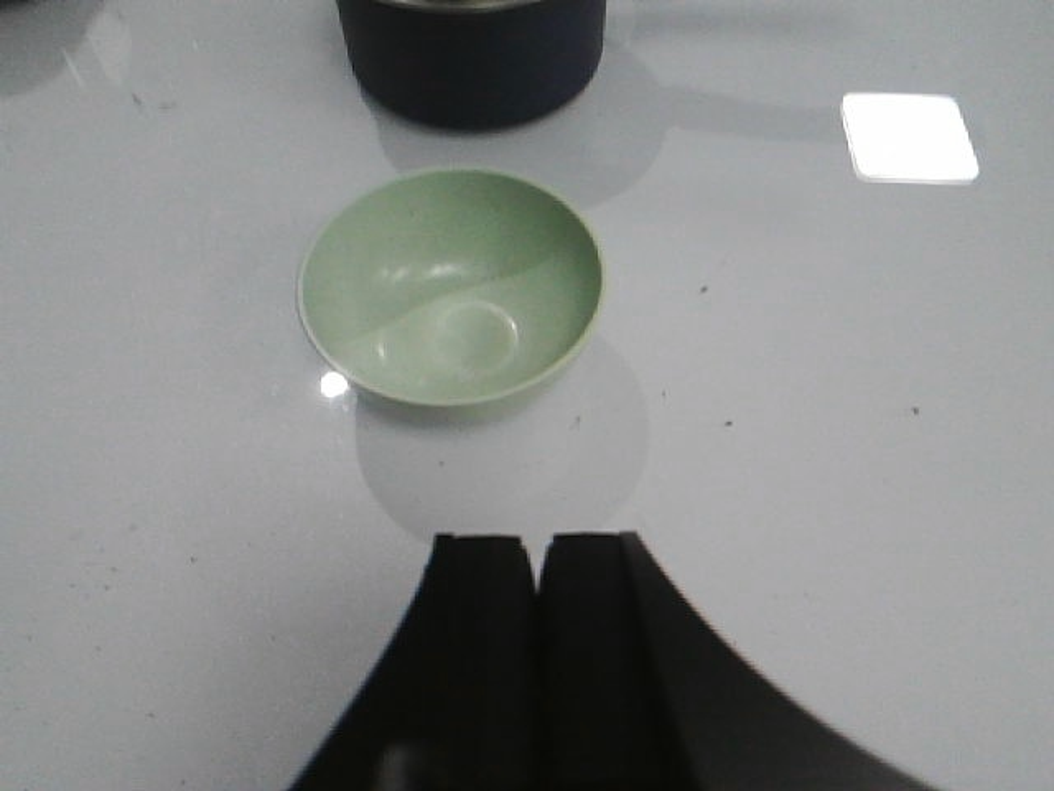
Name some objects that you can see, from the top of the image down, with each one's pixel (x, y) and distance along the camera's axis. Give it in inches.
- black pot: [445, 63], 17.0 in
- green bowl: [447, 287], 16.1 in

